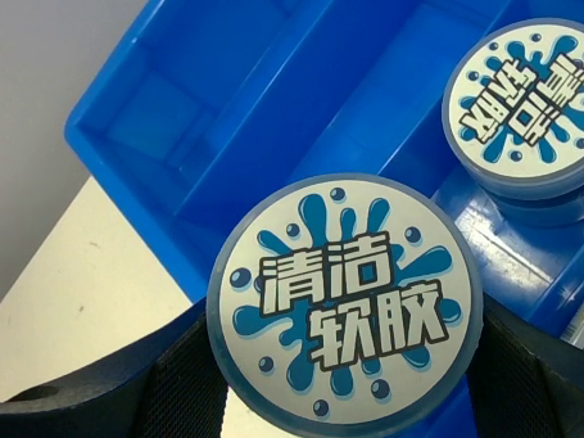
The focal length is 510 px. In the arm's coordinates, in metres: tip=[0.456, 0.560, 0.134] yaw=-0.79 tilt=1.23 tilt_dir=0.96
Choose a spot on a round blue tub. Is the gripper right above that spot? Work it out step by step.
Round blue tub: at (347, 307)
Spot straight below the gripper: (349, 284)
Gap right in the image ≈ 0.020 m
Gap up in the image ≈ -0.013 m
Image right, in the arm's axes = (cos(yaw), sin(yaw)) = (cos(-0.79), sin(-0.79)) = (0.704, -0.710)
Image up, in the arm's axes = (-sin(yaw), cos(yaw)) = (0.710, 0.704)
Move = gap right · image right + gap up · image up = 0.020 · (0.704, -0.710) + (-0.013) · (0.710, 0.704) = (0.005, -0.023) m
New position = tip + move = (0.456, 0.560) + (0.005, -0.023) = (0.461, 0.537) m
Distance to move = √(0.005² + (-0.023)²) = 0.024 m
Lined up (within 0.02 m)? 0.024 ≥ 0.02, so no
